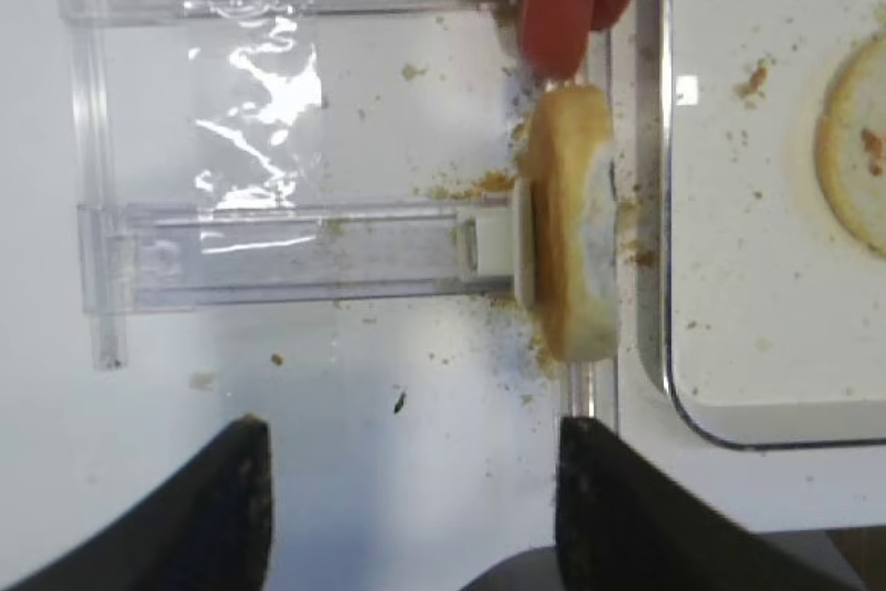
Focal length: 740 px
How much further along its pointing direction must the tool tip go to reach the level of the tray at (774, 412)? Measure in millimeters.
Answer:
Approx. 139 millimeters.
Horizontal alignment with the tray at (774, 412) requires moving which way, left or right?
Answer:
From what I can see, right.
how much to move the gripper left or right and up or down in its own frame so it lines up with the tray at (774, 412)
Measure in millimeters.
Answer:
It's 135 millimeters to the right and 70 millimeters down.
